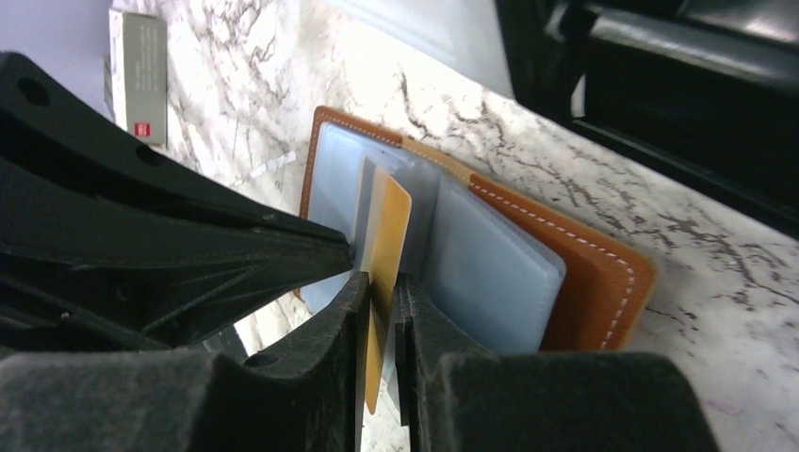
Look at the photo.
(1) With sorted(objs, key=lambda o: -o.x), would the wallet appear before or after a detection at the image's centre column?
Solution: Before.
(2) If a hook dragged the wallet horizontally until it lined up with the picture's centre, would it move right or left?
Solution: Left.
